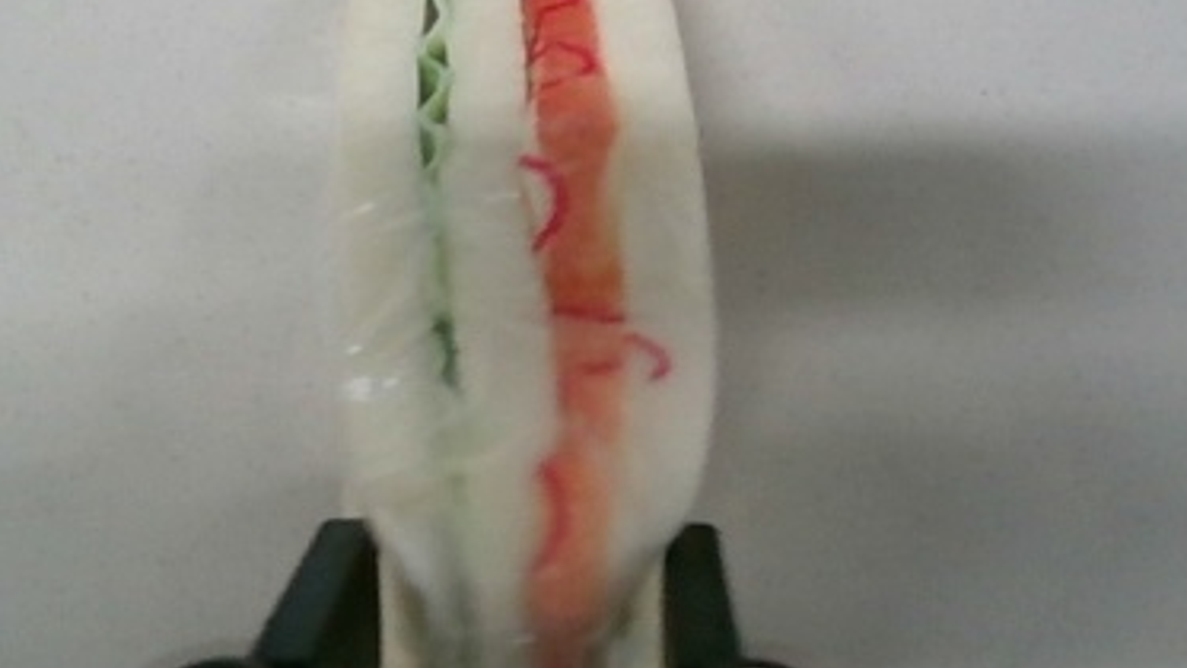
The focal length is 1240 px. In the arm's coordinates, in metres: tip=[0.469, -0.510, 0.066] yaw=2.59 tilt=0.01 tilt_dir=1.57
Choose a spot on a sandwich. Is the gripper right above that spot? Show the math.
Sandwich: at (529, 303)
Spot straight below the gripper: (524, 583)
Error right in the picture ≈ 0.001 m
Error up in the picture ≈ 0.040 m
Picture right, in the arm's axes = (cos(yaw), sin(yaw)) = (cos(2.59), sin(2.59)) = (-0.852, 0.524)
Picture up, in the arm's axes = (-sin(yaw), cos(yaw)) = (-0.524, -0.852)
Move = error right × picture right + error up × picture up = 0.001 × (-0.852, 0.524) + 0.040 × (-0.524, -0.852) = (-0.022, -0.034) m
Goal = tip + move = (0.469, -0.510) + (-0.022, -0.034) = (0.447, -0.544) m
Length of the move = √((-0.022)² + (-0.034)²) = 0.040 m
Lined up (within 0.02 m)? 0.040 ≥ 0.02, so no
